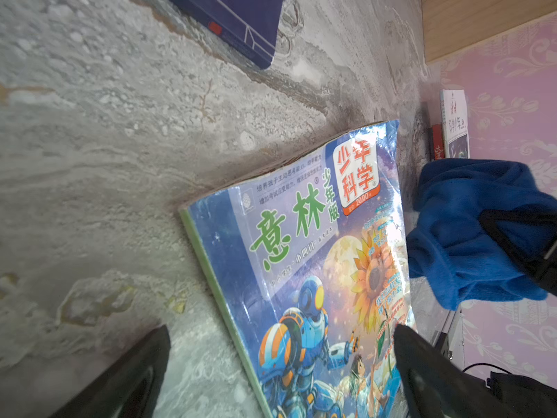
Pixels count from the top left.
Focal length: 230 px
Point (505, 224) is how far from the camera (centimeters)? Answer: 24.3
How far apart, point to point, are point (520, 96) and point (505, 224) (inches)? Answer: 17.0
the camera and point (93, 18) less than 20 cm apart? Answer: Yep
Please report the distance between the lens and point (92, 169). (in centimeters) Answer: 8.4
